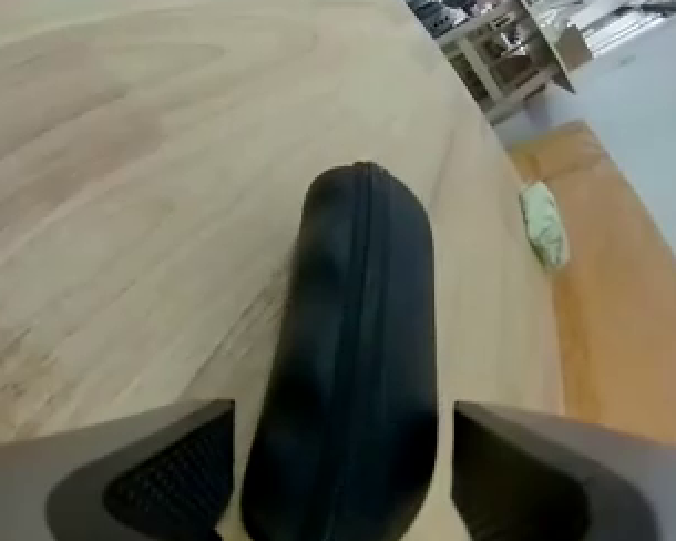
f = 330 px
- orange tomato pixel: orange tomato not found
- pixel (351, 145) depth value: 23.5 centimeters
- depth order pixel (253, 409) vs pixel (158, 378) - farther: pixel (253, 409)
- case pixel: (349, 346)
